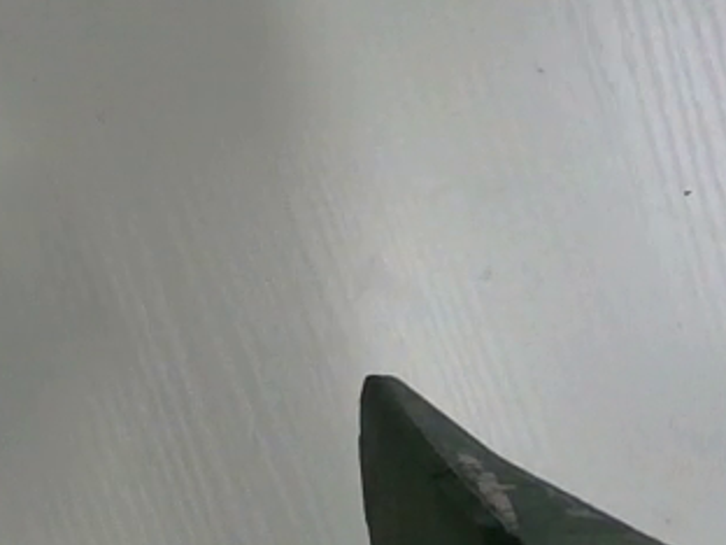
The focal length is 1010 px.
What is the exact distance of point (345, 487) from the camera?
231 mm

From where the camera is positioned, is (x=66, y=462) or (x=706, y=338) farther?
(x=706, y=338)

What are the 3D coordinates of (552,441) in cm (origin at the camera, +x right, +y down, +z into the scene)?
(4.3, 4.0, 24.9)

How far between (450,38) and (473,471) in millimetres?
143

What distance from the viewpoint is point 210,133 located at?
8.40 inches

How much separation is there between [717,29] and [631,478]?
0.357 feet

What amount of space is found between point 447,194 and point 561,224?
2.9 cm

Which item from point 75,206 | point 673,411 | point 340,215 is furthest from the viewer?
point 673,411

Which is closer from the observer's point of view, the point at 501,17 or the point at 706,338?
the point at 501,17

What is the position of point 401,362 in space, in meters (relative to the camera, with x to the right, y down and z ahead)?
(0.008, 0.020, 0.234)

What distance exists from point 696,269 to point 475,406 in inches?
2.53

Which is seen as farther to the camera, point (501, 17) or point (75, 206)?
point (501, 17)

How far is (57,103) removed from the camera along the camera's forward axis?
0.201 metres

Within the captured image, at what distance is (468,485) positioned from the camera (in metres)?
0.102

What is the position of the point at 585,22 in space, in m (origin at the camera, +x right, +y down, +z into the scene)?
(0.049, -0.057, 0.242)

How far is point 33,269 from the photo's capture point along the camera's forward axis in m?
0.202

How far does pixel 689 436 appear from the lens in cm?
26.2

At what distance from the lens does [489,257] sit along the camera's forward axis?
0.783 feet

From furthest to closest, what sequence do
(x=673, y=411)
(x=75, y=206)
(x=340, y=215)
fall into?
(x=673, y=411) → (x=340, y=215) → (x=75, y=206)

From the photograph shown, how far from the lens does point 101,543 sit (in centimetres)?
21.2

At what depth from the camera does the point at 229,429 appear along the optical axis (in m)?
0.221

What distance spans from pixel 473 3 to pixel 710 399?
113 mm

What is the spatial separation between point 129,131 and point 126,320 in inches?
1.58
